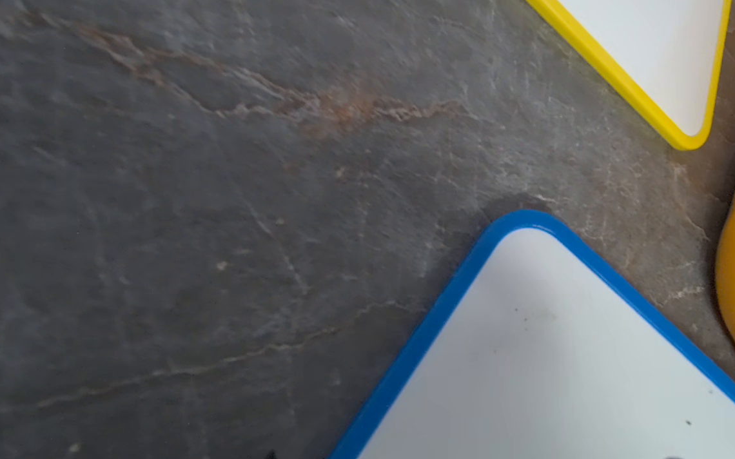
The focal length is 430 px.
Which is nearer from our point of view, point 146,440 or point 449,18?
point 146,440

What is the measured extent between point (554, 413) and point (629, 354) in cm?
4.1

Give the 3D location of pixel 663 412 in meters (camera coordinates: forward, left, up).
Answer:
(0.148, -0.115, -0.067)

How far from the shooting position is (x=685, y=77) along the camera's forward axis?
6.83 inches

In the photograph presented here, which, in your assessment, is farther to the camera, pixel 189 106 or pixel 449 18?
pixel 449 18

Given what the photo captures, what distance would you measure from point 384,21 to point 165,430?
105 millimetres

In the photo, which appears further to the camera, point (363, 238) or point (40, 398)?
point (363, 238)

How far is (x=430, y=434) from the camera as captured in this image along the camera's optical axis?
0.385 feet

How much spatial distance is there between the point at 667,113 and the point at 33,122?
20.2 centimetres

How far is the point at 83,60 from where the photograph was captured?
9.7 centimetres

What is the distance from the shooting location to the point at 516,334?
13.1 cm

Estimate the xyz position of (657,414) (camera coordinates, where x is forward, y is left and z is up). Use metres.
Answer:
(0.147, -0.111, -0.067)

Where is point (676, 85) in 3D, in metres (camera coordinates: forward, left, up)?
(0.170, -0.135, 0.060)

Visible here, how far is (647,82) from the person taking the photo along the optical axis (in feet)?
0.529

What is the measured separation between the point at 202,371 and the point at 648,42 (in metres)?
0.193

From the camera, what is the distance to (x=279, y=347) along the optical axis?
4.20 inches

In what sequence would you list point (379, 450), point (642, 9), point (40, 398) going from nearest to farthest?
point (40, 398)
point (379, 450)
point (642, 9)

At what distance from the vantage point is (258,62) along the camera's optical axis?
10.9 centimetres

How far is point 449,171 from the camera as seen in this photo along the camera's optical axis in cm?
12.7

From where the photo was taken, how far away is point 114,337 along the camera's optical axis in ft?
0.314

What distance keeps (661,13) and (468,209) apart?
0.132 meters

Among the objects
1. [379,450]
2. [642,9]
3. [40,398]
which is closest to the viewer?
[40,398]

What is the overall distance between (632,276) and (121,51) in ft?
0.566
